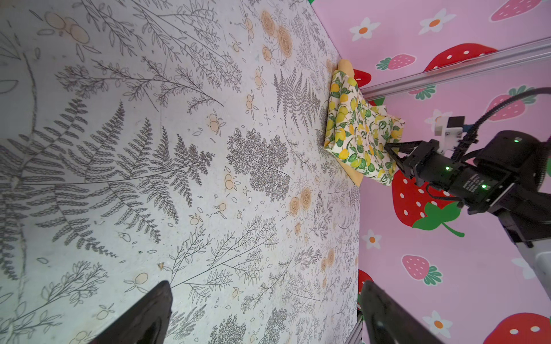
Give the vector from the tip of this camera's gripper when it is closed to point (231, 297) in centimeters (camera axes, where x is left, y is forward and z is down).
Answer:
(4.3, 12.2, 7.5)

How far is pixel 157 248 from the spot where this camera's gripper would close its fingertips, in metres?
0.108

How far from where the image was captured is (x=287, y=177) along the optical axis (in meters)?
0.301

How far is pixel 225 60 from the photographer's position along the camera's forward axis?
0.674ft

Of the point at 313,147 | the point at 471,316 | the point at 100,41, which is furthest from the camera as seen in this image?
the point at 471,316

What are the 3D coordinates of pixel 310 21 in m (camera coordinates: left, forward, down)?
(-0.076, 0.352, -0.268)

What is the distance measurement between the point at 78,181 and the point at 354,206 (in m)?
0.597

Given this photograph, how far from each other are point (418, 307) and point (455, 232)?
233 mm

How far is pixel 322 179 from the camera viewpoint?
397mm

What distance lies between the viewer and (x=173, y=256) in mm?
166

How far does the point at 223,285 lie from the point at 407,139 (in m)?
0.662

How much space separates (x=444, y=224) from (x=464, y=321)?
23.7 centimetres

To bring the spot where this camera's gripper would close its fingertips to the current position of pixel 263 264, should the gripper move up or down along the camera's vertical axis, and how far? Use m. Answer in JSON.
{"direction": "down", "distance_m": 0.058}

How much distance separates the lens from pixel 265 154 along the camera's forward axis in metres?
0.258

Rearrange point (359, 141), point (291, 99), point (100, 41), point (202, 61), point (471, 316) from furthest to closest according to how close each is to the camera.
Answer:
1. point (471, 316)
2. point (359, 141)
3. point (291, 99)
4. point (202, 61)
5. point (100, 41)

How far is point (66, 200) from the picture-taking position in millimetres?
116

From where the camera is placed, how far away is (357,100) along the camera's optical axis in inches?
17.02

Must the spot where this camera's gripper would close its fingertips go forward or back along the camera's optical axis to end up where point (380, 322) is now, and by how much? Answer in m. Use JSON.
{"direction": "back", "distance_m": 0.018}

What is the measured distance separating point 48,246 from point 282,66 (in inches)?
11.77

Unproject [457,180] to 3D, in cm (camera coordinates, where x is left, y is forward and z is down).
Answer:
(-33.6, 34.2, 0.4)

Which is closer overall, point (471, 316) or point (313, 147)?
point (313, 147)

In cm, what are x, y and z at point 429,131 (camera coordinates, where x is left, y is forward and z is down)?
(-47.7, 57.0, -12.9)

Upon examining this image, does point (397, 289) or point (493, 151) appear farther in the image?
point (397, 289)

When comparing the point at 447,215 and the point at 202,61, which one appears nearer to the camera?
the point at 202,61

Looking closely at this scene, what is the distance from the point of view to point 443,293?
536 mm

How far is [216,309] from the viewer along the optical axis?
0.201m

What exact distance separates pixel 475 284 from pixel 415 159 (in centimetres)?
39.8
